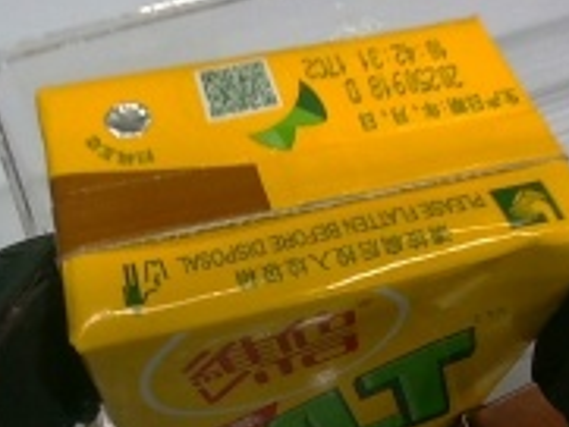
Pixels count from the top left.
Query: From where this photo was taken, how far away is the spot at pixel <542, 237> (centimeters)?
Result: Depth: 8.0 cm.
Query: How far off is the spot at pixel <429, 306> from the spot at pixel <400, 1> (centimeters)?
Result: I get 22.6 cm.
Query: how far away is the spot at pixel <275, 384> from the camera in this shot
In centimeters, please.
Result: The depth is 7.9 cm.
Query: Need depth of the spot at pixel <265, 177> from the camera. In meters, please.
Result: 0.084 m or so.
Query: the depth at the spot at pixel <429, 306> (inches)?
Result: The spot at pixel <429, 306> sits about 3.4 in away.
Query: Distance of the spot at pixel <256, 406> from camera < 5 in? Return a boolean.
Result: true
